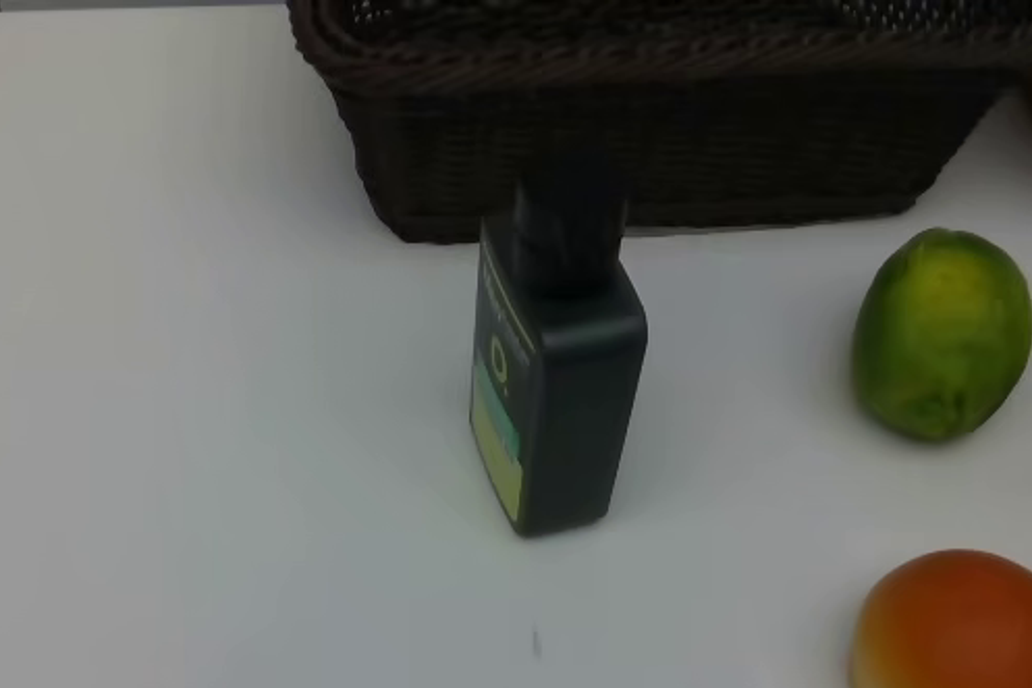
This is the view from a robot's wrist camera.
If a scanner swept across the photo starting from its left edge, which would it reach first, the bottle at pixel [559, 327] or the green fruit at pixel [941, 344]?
the bottle
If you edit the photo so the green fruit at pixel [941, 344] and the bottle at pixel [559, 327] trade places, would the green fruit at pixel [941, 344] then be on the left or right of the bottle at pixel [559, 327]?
left
